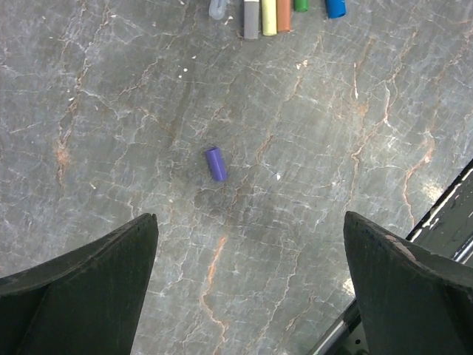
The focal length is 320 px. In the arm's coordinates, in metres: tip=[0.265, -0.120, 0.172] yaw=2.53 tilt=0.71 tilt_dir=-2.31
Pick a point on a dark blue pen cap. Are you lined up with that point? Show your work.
Dark blue pen cap: at (214, 154)
Where the gripper would land if it went straight down: (232, 167)
Gap right in the picture ≈ -0.017 m
Gap up in the picture ≈ 0.014 m
Picture right, in the arm's axes = (cos(yaw), sin(yaw)) = (cos(2.53), sin(2.53)) = (-0.819, 0.574)
Picture up, in the arm's axes = (-sin(yaw), cos(yaw)) = (-0.574, -0.819)
Move = gap right × picture right + gap up × picture up = -0.017 × (-0.819, 0.574) + 0.014 × (-0.574, -0.819) = (0.006, -0.021) m
New position = tip + move = (0.265, -0.120) + (0.006, -0.021) = (0.271, -0.141) m
Length of the move = √(0.006² + (-0.021)²) = 0.022 m
Lined up (within 0.02 m)? 0.022 ≥ 0.02, so no
